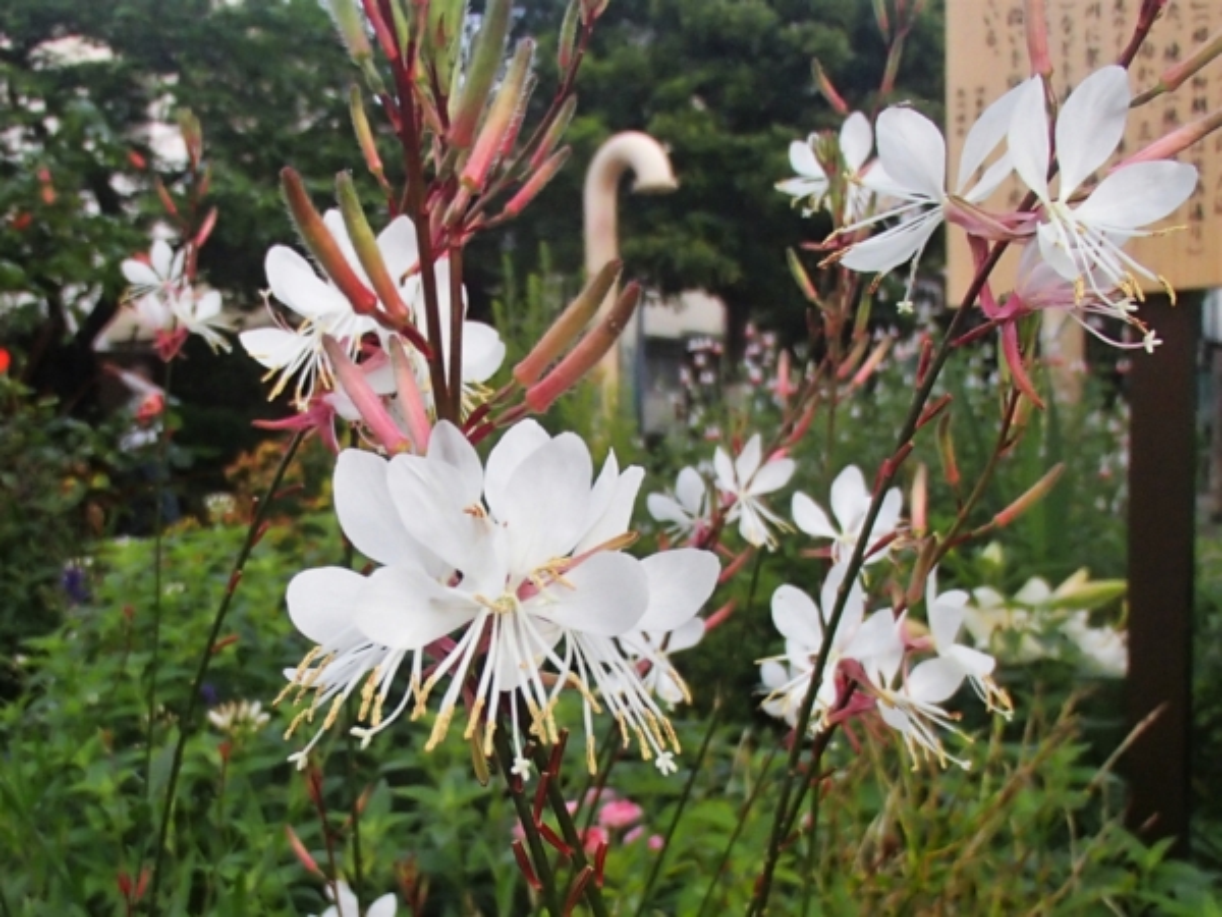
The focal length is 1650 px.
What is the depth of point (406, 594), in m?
0.21
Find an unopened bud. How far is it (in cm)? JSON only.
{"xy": [500, 117], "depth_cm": 23.2}
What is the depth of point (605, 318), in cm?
21.8
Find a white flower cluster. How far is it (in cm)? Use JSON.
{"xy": [497, 596], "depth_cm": 21.7}
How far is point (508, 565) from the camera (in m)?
0.22
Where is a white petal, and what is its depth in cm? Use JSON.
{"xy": [546, 502], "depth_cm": 21.7}
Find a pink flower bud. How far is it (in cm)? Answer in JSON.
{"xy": [324, 243], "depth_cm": 21.3}
